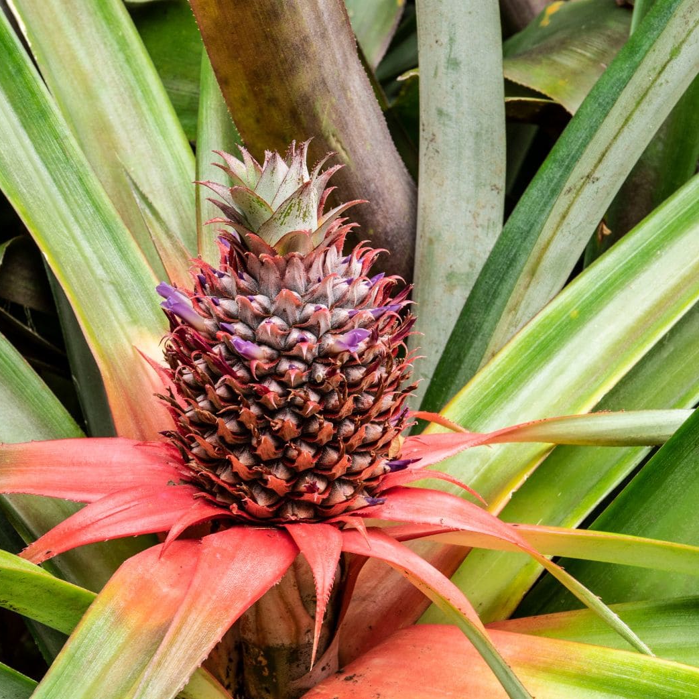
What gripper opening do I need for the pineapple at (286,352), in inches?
3.2 inches
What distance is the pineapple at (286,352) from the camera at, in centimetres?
39.7 centimetres
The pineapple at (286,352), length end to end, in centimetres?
12.5 centimetres
